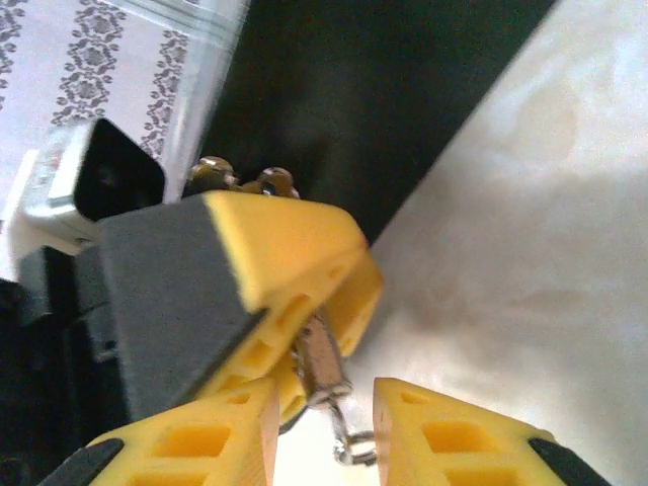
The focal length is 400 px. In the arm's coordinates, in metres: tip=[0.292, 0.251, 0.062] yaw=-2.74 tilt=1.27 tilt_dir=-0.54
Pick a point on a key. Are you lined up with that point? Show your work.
Key: at (322, 366)
Spot straight below the gripper: (326, 397)
Gap right in the picture ≈ -0.001 m
Gap up in the picture ≈ 0.008 m
Picture right, in the arm's axes = (cos(yaw), sin(yaw)) = (cos(-2.74), sin(-2.74)) = (-0.920, -0.391)
Picture up, in the arm's axes = (-sin(yaw), cos(yaw)) = (0.391, -0.920)
Move = gap right × picture right + gap up × picture up = -0.001 × (-0.920, -0.391) + 0.008 × (0.391, -0.920) = (0.004, -0.007) m
Target = tip + move = (0.292, 0.251) + (0.004, -0.007) = (0.296, 0.244) m
Length of the move = √(0.004² + (-0.007)²) = 0.008 m
Lined up (within 0.02 m)? 0.008 < 0.02, so yes
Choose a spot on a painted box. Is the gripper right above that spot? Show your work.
Painted box: at (384, 91)
Spot straight below the gripper: (326, 397)
Gap right in the picture ≈ 0.015 m
Gap up in the picture ≈ 0.091 m
Picture right, in the arm's axes = (cos(yaw), sin(yaw)) = (cos(-2.74), sin(-2.74)) = (-0.920, -0.391)
Picture up, in the arm's axes = (-sin(yaw), cos(yaw)) = (0.391, -0.920)
Move = gap right × picture right + gap up × picture up = 0.015 × (-0.920, -0.391) + 0.091 × (0.391, -0.920) = (0.022, -0.090) m
Target = tip + move = (0.292, 0.251) + (0.022, -0.090) = (0.314, 0.161) m
Length of the move = √(0.022² + (-0.090)²) = 0.093 m
Lined up (within 0.02 m)? 0.093 ≥ 0.02, so no
